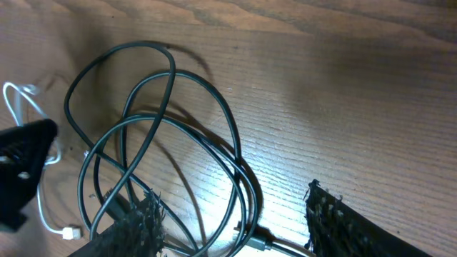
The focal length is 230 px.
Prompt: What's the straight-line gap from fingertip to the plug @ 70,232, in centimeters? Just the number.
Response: 29.5

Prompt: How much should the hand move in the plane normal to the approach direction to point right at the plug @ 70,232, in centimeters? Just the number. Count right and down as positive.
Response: -19.8, 17.0

